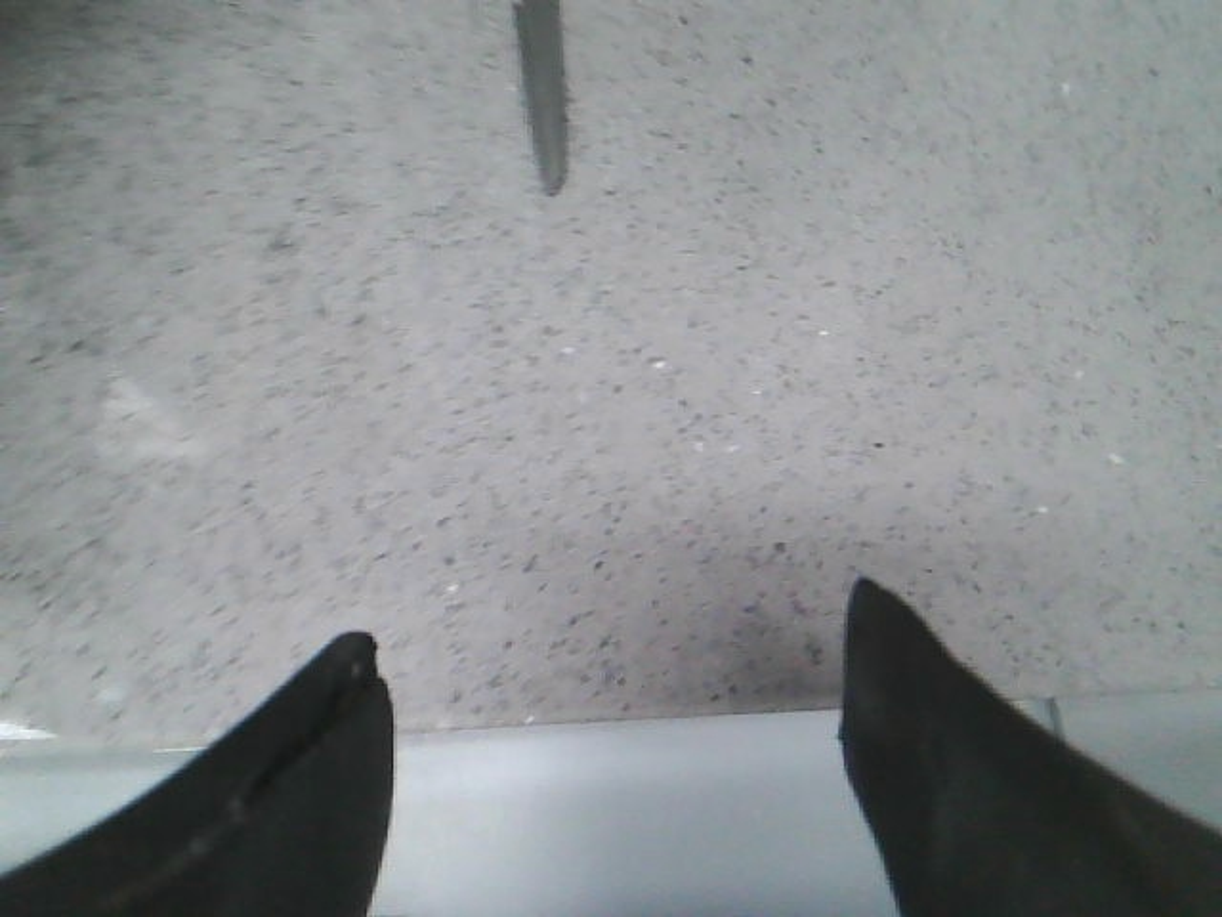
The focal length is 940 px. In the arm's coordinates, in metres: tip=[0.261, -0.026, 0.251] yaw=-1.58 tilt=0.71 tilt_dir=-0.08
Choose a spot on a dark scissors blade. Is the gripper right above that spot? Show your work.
Dark scissors blade: at (545, 98)
Spot straight below the gripper: (598, 742)
Error right in the image ≈ -0.014 m
Error up in the image ≈ 0.204 m
Image right, in the arm's axes = (cos(yaw), sin(yaw)) = (cos(-1.58), sin(-1.58)) = (-0.009, -1.000)
Image up, in the arm's axes = (-sin(yaw), cos(yaw)) = (1.000, -0.009)
Move = error right · image right + error up · image up = -0.014 · (-0.009, -1.000) + 0.204 · (1.000, -0.009) = (0.204, 0.012) m
Target = tip + move = (0.261, -0.026) + (0.204, 0.012) = (0.465, -0.014) m
Distance to move = √(0.204² + 0.012²) = 0.204 m
Lined up (within 0.02 m)? 0.204 ≥ 0.02, so no
